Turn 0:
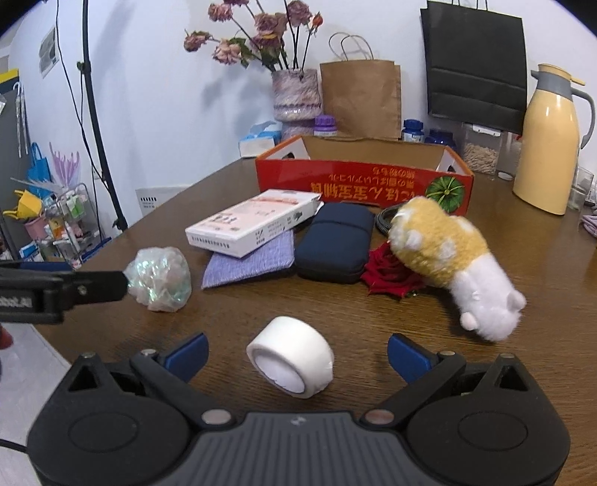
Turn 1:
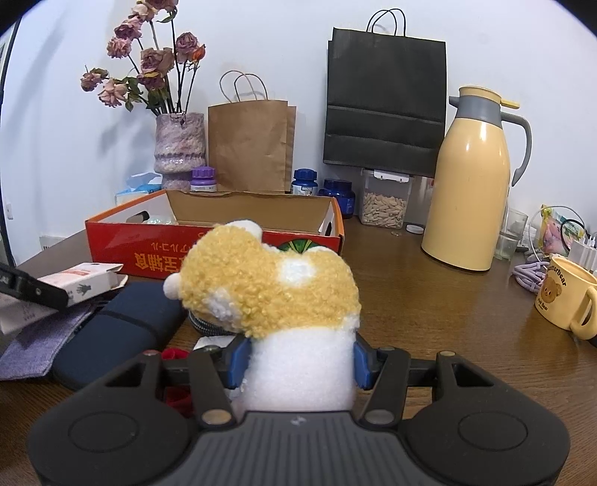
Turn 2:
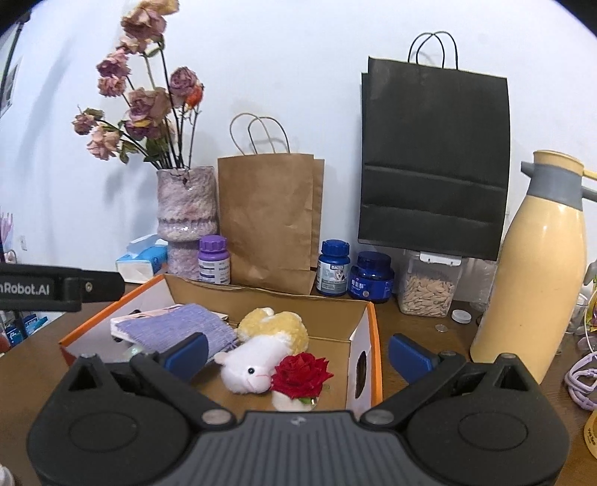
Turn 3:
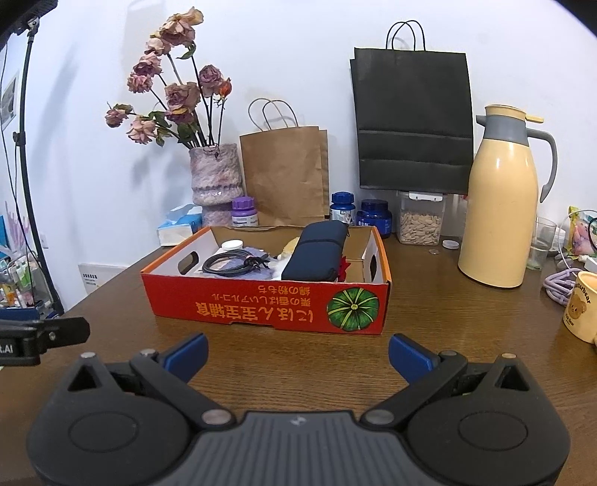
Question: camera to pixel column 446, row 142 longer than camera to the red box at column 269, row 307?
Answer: yes

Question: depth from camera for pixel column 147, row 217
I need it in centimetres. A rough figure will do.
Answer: Maybe 85 centimeters.

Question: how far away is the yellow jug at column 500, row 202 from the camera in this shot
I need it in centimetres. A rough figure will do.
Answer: Close to 35 centimeters.

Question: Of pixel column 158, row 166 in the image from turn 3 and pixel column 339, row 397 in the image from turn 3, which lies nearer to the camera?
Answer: I'd say pixel column 339, row 397 in the image from turn 3.

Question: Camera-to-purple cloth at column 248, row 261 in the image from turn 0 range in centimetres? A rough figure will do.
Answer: 27 centimeters, roughly.

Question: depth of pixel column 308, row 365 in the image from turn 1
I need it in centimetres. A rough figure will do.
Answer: About 11 centimeters from the camera.

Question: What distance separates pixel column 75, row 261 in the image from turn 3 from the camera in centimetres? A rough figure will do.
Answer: 105 centimeters from the camera.

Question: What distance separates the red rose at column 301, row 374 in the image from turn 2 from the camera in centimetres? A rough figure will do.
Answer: 25 centimeters or so.

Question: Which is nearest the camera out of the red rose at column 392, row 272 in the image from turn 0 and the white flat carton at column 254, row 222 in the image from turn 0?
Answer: The red rose is in front.

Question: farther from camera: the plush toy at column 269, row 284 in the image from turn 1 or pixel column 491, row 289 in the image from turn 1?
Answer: Pixel column 491, row 289 in the image from turn 1.

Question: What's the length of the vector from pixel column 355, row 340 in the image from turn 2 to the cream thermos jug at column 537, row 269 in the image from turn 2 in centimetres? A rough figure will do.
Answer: My estimate is 26 centimeters.

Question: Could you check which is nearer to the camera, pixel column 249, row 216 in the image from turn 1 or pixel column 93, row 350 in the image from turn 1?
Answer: Pixel column 93, row 350 in the image from turn 1 is nearer.

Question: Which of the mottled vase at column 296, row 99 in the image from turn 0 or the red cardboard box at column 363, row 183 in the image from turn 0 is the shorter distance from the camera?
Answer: The nearer one is the red cardboard box.

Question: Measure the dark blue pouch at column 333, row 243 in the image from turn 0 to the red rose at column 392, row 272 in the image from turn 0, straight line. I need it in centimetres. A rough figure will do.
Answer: I'd say 7 centimeters.

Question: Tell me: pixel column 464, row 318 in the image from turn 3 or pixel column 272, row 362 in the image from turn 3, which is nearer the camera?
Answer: Pixel column 272, row 362 in the image from turn 3 is closer.

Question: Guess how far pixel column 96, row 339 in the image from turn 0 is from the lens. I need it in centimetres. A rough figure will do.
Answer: About 22 centimeters from the camera.

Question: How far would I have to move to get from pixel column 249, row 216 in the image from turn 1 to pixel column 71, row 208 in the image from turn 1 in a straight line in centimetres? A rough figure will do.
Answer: It comes to 86 centimeters.

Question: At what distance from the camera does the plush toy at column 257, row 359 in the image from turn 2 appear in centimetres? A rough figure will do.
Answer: It's about 27 centimeters away.

